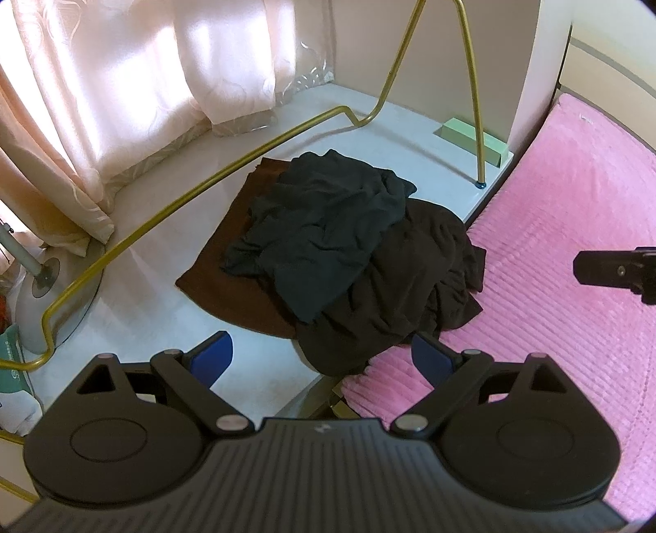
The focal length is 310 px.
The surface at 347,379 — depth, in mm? 483 mm or so.
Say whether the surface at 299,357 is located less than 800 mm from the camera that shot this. yes
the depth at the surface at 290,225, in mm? The depth is 556 mm.
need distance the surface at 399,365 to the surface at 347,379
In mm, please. My estimate is 91 mm.
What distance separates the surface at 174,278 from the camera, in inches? The depth is 22.8 in.
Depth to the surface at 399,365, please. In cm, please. 46.3 cm.
